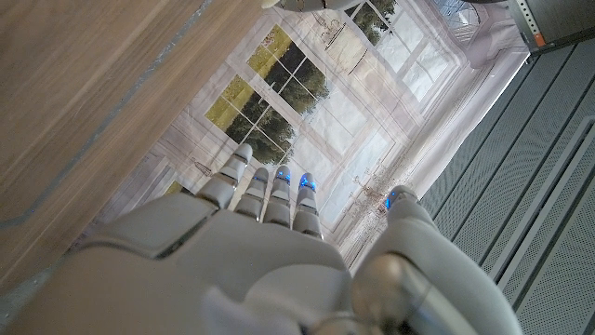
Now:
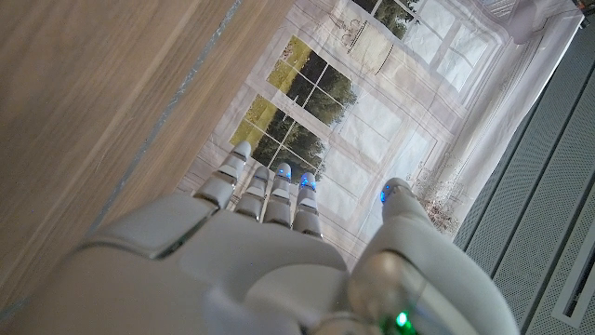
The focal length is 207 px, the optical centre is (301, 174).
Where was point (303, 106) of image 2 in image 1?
[279, 93]
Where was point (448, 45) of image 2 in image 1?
[415, 58]
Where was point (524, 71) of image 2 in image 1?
[475, 93]
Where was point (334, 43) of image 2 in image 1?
[313, 38]
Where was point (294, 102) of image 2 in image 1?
[270, 88]
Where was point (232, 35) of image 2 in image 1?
[213, 17]
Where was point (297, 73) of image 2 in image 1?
[277, 60]
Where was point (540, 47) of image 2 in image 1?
[490, 75]
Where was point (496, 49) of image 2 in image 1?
[455, 70]
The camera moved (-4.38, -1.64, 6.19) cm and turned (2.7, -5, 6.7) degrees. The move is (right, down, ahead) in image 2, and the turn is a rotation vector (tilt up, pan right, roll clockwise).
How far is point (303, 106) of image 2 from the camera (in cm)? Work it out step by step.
In image 1: (279, 93)
Lens distortion: small
Corrected for the turn = (279, 93) rotated by (-2.7, 5, -6.7) degrees = (289, 107)
Parallax in x = 289 - 303 = -14 px
Pixels from centre = 289 - 301 = -12 px
Depth = (focal length · move right - pixels from centre · move ahead) / parallax = (207 · (-4.38) - (-12) · 6.19) / (-14) = (-906.66 - (-74.28)) / (-14) = -832.38 / (-14) = 59.5 cm
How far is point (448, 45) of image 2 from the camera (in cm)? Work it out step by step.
In image 1: (415, 58)
Lens distortion: small, but non-square pixels can throw off triangulation
Estimated depth ≈ 66.3 cm
